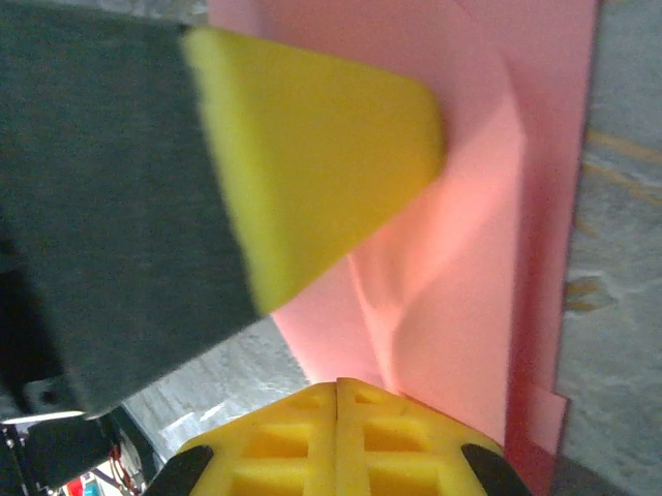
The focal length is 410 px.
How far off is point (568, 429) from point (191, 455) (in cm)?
6.3

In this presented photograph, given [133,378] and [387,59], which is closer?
[133,378]

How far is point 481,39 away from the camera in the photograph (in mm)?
63

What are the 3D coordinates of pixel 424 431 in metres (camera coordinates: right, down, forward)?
(0.016, 0.032, 0.069)

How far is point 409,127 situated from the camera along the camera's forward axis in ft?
0.204

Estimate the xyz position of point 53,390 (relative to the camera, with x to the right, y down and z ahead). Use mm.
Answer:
(-45, 23, 64)

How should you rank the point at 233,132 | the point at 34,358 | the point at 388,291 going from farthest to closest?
the point at 388,291, the point at 34,358, the point at 233,132

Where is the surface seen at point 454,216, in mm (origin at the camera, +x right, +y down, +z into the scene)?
(23, -6, 75)

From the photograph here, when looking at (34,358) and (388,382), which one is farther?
(388,382)

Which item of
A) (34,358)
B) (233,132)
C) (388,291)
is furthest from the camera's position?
(388,291)

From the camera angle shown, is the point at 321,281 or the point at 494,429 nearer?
the point at 494,429

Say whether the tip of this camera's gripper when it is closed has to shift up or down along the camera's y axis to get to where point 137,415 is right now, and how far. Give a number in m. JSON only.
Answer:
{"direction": "down", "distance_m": 0.103}

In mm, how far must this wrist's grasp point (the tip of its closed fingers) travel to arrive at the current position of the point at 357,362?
15

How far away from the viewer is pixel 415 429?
71 mm

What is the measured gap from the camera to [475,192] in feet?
0.231

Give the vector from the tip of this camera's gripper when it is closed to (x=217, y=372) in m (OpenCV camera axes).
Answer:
(-0.052, 0.020, 0.085)

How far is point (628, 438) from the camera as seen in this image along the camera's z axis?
0.063 metres

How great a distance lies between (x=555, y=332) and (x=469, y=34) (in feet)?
0.167

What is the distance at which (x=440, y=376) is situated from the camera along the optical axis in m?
0.087

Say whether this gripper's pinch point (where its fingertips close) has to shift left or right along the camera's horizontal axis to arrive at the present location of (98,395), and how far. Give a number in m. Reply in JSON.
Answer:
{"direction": "left", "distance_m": 0.034}

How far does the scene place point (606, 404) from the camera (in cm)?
6.4

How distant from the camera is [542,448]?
7.4 cm

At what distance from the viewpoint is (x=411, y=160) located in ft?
0.207

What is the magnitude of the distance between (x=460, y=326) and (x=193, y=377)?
16.4 centimetres

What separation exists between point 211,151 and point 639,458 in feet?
0.256

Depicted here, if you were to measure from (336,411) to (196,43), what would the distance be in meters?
0.064
